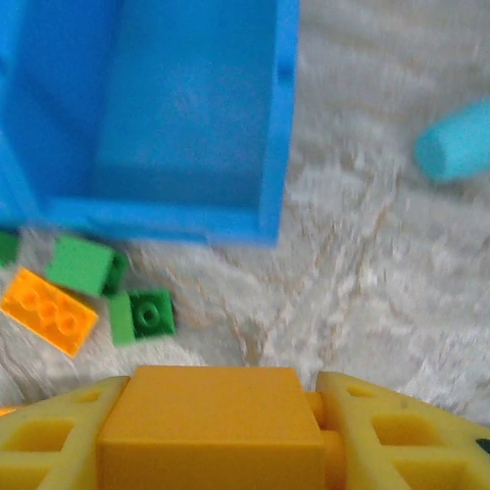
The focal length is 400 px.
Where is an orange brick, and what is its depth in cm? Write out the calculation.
Pixel: (34, 301)
Endpoints: (35, 332), (61, 291)
Span in the image = sqrt((61 - 35)^2 + (332 - 291)^2) = 49 px
Physical span ≈ 3.2 cm
Distance = focal length * physical span / span in the image = 400 * 3.2 / 49 = 26.1 cm
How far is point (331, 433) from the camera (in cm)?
7.8
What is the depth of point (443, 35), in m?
0.300
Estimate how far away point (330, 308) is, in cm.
26.7
